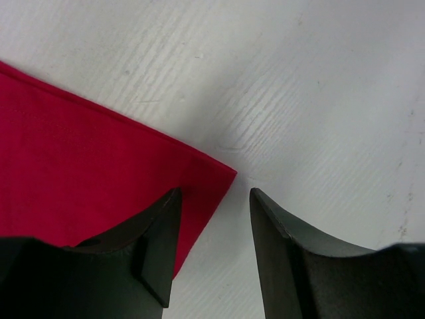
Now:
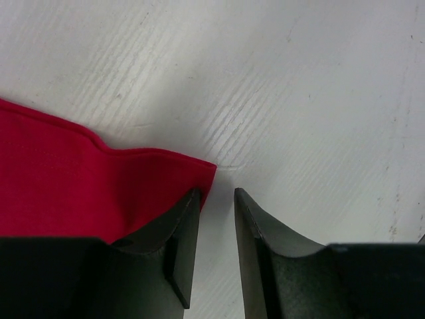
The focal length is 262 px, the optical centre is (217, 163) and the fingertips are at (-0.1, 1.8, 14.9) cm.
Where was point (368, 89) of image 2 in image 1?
[383, 79]
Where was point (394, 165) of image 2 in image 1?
[408, 162]
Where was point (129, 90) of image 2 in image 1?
[136, 66]
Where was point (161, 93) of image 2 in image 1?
[167, 71]
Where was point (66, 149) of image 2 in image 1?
[75, 121]
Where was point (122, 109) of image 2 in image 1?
[129, 85]
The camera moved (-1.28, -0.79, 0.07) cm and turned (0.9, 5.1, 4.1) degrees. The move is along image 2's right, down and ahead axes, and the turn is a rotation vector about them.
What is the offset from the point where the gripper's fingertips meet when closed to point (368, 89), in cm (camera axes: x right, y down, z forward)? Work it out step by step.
In image 1: (383, 79)
Lens distortion: small
With the camera's turn undone = (383, 79) rotated by (-0.9, -5.1, -4.1) degrees = (345, 77)
Shift in x = 345 - 368 = -23 px
Pixels from centre = 345 - 217 = 128 px
Depth = (focal length * move right - pixels from centre * move ahead) / shift = (262 * (-1.28) - 128 * 0.07) / (-23) = (-335.36 - 8.96) / (-23) = -344.32 / (-23) = 15.0 cm
Right of the camera = (x - centre x) * depth / focal length = (368 - 217) * 15.0 / 262 = 8.6 cm
Down from the camera = (y - centre y) * depth / focal length = (89 - 163) * 15.0 / 262 = -4.2 cm
From the fingertips = (right, down, depth) - fingertips = (8.6, -4.2, 15.0) - (-0.1, 1.8, 14.9) = (8.7, -6.0, 0.1) cm
Would the fingertips close on that exact spot? no
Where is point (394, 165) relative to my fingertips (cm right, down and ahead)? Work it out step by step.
In image 1: (408, 162)
Lens distortion: small
With the camera's turn undone = (408, 162) rotated by (-0.9, -5.1, -4.1) degrees = (374, 154)
Shift in x = 374 - 394 = -20 px
Pixels from centre = 374 - 217 = 157 px
Depth = (focal length * move right - pixels from centre * move ahead) / shift = (262 * (-1.28) - 157 * 0.07) / (-20) = (-335.36 - 10.99) / (-20) = -346.35 / (-20) = 17.3 cm
Right of the camera = (x - centre x) * depth / focal length = (394 - 217) * 17.3 / 262 = 11.7 cm
Down from the camera = (y - centre y) * depth / focal length = (165 - 163) * 17.3 / 262 = 0.1 cm
From the fingertips = (right, down, depth) - fingertips = (11.7, 0.1, 17.3) - (-0.1, 1.8, 14.9) = (11.8, -1.7, 2.4) cm
Would the fingertips close on that exact spot? no
